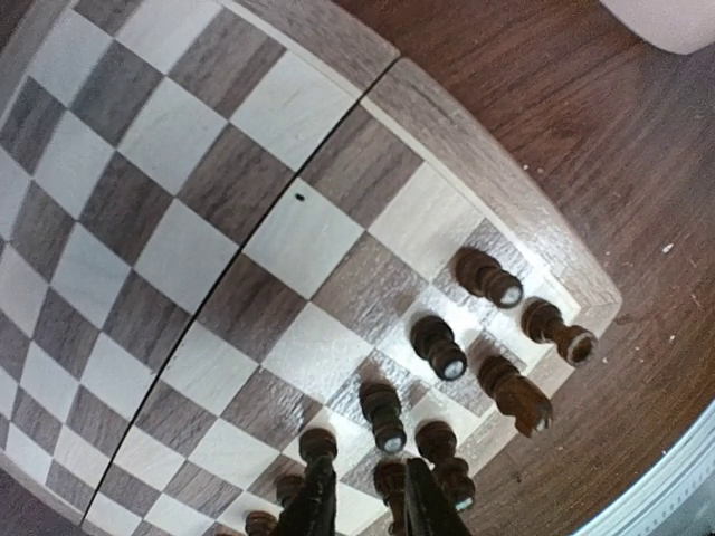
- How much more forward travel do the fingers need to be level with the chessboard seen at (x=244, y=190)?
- 0.053 m along the approach axis.
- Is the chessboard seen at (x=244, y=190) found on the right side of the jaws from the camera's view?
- No
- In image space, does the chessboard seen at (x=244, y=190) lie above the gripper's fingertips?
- Yes.
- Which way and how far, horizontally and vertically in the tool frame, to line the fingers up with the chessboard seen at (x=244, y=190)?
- Go 0.042 m left and 0.065 m up.
